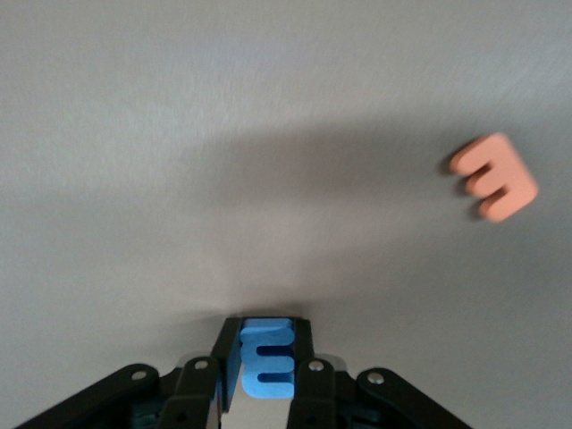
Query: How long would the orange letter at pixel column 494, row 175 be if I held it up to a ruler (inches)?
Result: 1.3
